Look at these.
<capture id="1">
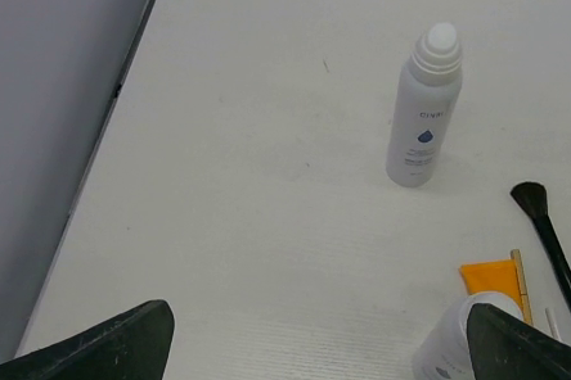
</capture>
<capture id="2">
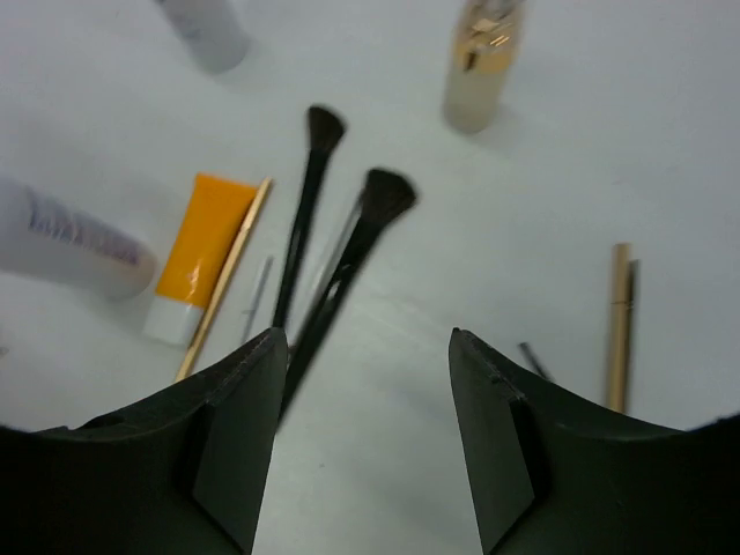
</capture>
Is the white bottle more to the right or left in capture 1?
right
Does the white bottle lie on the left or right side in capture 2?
left
